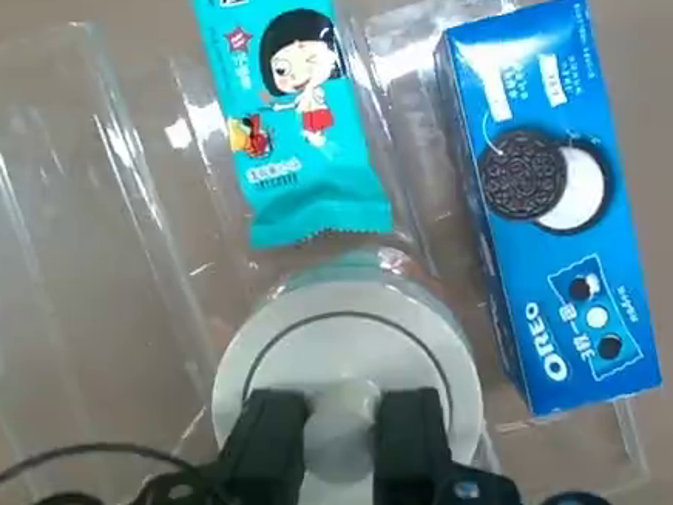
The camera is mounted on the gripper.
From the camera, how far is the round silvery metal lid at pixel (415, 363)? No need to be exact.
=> Close to 0.17 meters.
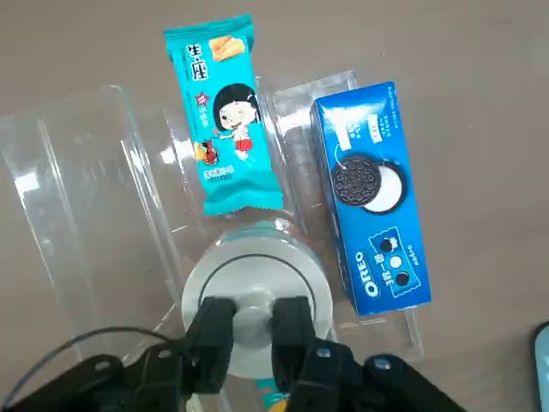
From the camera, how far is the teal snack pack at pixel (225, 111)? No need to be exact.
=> Close to 0.21 meters.
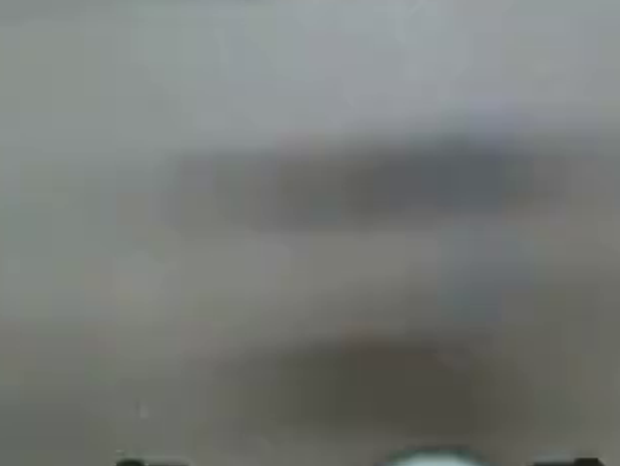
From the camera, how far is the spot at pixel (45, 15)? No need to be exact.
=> Close to 0.28 meters.
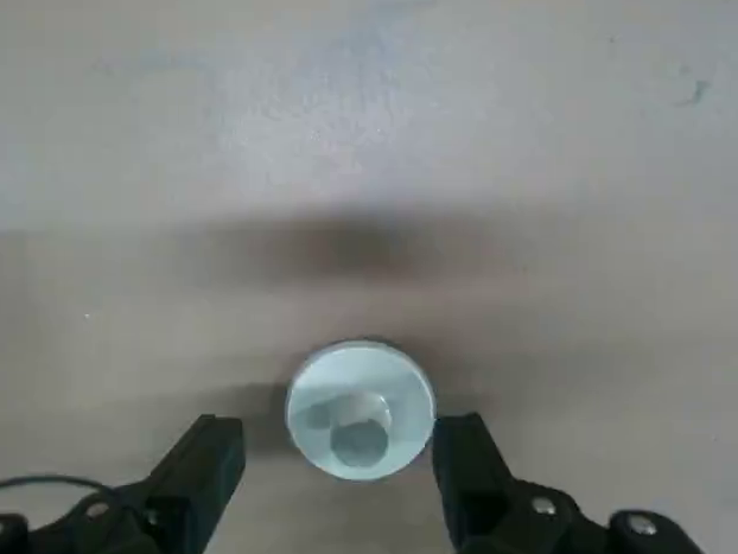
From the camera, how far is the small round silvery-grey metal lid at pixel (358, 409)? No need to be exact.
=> Close to 0.18 meters.
